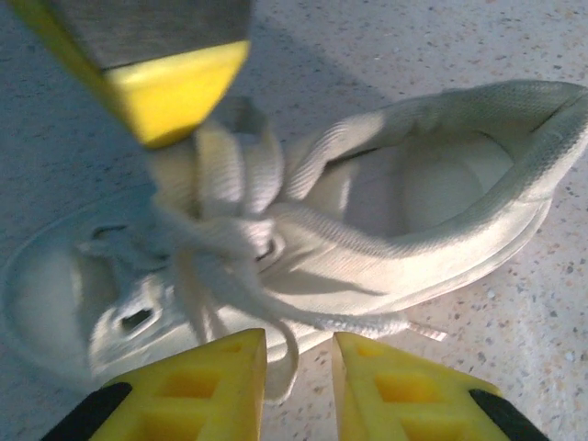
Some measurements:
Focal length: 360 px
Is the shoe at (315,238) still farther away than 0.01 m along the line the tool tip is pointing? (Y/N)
Y

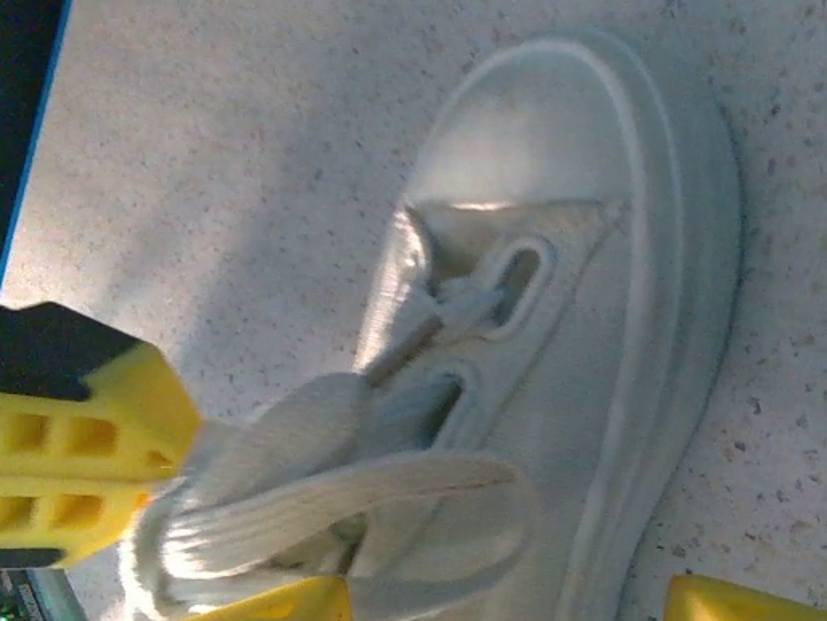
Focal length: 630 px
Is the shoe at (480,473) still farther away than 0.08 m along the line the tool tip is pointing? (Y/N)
N

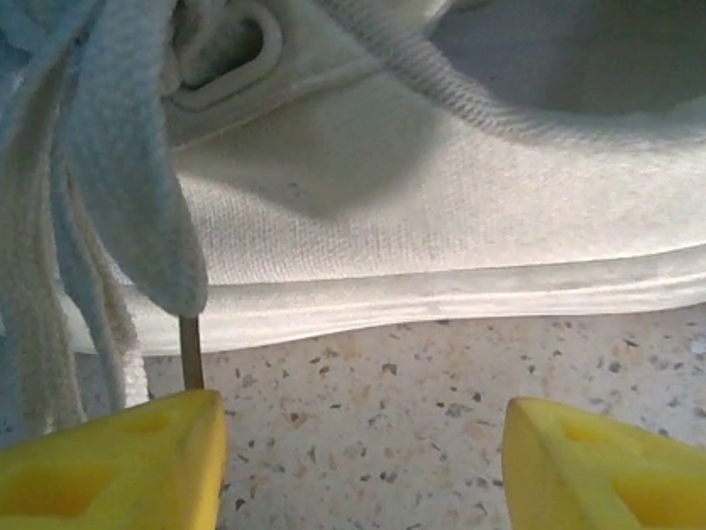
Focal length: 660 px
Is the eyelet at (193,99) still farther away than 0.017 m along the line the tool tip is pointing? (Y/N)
Y

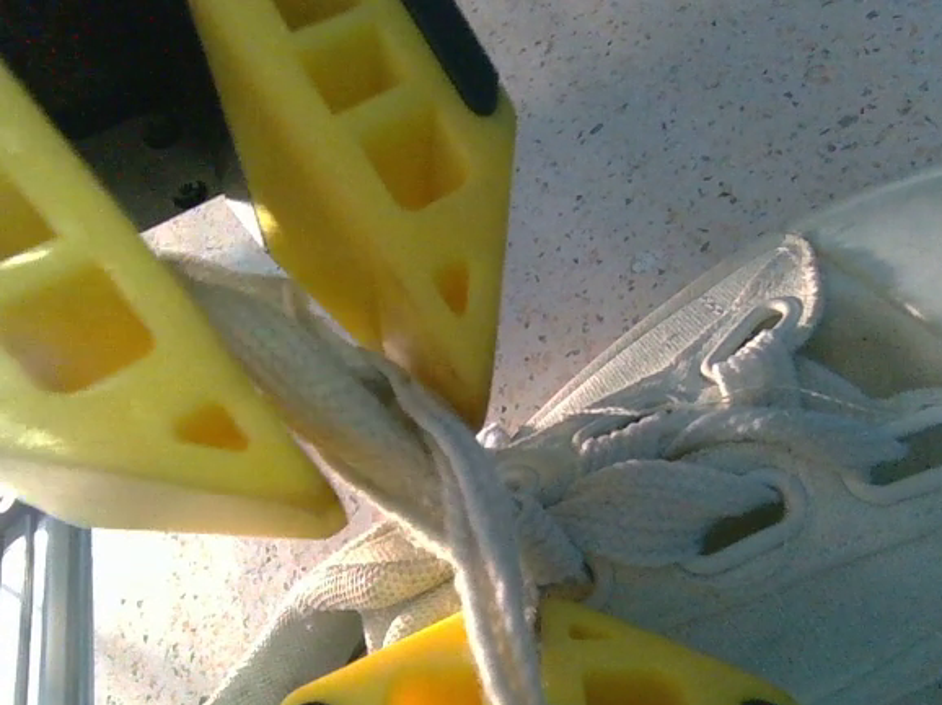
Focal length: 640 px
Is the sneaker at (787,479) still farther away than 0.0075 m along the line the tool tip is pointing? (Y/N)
Y

